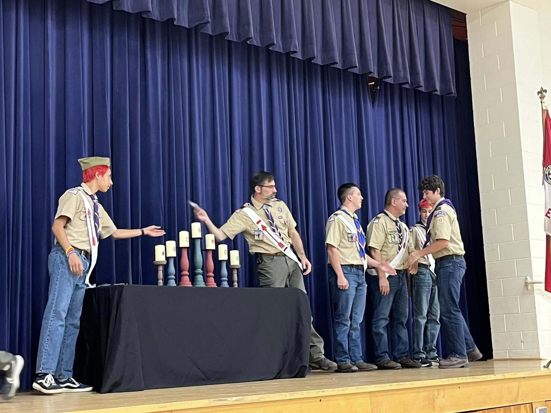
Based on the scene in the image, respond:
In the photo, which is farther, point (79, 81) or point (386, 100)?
point (386, 100)

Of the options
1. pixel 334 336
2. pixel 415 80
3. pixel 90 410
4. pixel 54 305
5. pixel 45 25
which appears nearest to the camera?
pixel 90 410

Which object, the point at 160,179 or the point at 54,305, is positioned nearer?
the point at 54,305

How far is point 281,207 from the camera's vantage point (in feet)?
16.5

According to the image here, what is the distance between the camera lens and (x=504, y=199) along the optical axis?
6.49 metres

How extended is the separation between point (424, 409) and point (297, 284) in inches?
67.3

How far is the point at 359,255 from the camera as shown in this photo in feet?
16.8

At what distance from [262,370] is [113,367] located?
3.22 feet

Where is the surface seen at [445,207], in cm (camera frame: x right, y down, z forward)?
(126, 1, 503)

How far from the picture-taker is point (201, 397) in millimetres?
2781

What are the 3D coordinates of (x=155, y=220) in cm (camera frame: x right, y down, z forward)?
(-85, 10, 480)

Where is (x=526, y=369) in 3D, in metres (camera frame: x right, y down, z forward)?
(1.64, 1.07, 4.44)

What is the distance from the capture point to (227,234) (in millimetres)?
4742

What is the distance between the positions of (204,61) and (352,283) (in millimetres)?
2063

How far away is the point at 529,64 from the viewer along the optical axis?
6.65 meters

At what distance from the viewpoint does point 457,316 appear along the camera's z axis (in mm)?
4902

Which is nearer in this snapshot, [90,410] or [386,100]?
[90,410]

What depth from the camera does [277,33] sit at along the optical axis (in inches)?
216

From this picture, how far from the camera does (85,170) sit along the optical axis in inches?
157

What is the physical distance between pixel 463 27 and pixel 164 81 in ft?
12.0

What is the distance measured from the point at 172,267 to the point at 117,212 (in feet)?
2.36

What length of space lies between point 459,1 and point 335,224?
9.71 feet

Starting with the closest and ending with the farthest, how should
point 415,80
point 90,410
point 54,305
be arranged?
point 90,410 → point 54,305 → point 415,80
